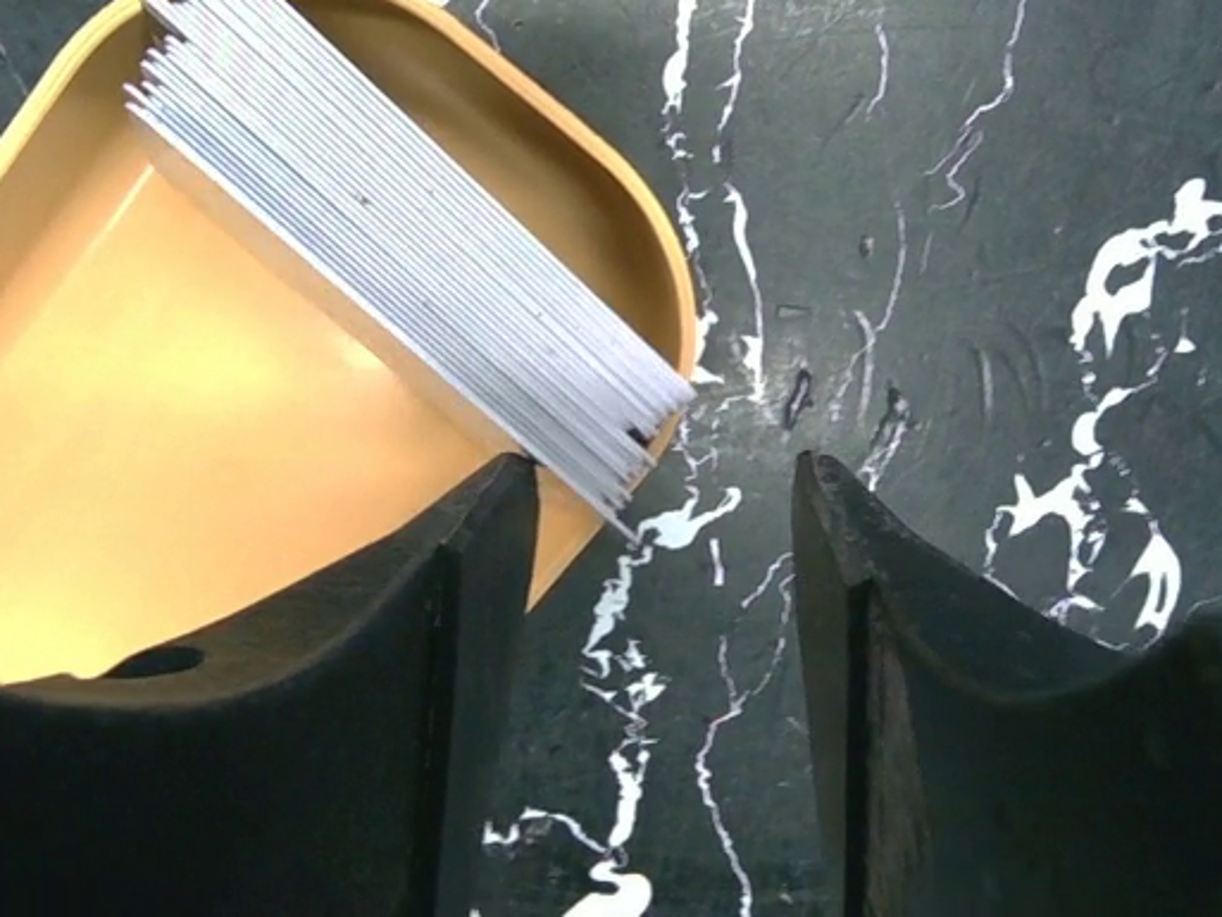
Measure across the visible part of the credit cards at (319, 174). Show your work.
Real span ≈ 9.5 cm
Endpoints: (145, 13), (644, 473)
Apparent span = √((644 − 145)² + (473 − 13)²) = 679 px
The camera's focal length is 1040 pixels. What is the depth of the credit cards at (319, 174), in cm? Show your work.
Depth = focal length × real span / apparent span = 1040 × 9.5 / 679 = 14.6 cm
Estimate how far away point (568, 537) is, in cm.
16.6
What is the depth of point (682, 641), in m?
0.23
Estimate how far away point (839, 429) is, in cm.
21.9
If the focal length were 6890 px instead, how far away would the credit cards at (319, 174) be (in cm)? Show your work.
Depth = focal length × real span / apparent span = 6890 × 9.5 / 679 = 96.4 cm
